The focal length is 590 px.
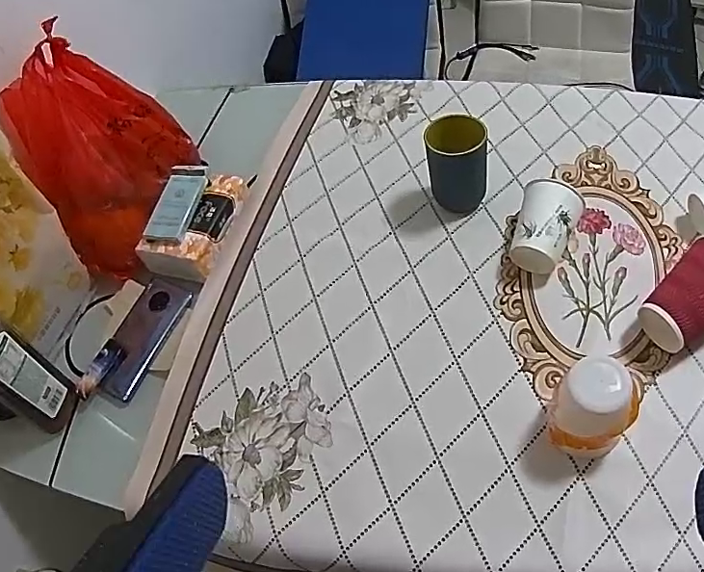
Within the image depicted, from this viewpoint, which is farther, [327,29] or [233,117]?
[327,29]

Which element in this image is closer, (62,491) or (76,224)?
(62,491)

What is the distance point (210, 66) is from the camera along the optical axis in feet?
3.726

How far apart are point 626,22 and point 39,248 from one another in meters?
1.324

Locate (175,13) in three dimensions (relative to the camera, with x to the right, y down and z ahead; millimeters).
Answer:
(-343, -493, 975)

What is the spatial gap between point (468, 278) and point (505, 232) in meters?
0.076

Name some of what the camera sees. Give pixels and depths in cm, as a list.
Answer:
- red ribbed cup [695, 294]: 48.9 cm
- dark green cup [457, 162]: 61.4 cm
- white floral cup [544, 239]: 57.7 cm
- patterned tablecloth [376, 367]: 59.0 cm
- phone [138, 335]: 66.5 cm
- red bag [88, 134]: 65.4 cm

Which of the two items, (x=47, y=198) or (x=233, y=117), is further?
(x=233, y=117)

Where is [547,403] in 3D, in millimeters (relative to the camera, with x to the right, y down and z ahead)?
(183, 112, 529)

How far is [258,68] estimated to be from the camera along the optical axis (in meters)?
1.342

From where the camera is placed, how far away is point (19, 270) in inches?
23.87

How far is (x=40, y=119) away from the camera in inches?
24.54

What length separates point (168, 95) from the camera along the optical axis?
0.977 m

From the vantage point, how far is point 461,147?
2.141 ft

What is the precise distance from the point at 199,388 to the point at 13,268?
0.858ft

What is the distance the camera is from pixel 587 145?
2.334ft

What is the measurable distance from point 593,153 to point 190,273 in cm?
52.6

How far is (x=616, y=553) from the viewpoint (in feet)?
1.418
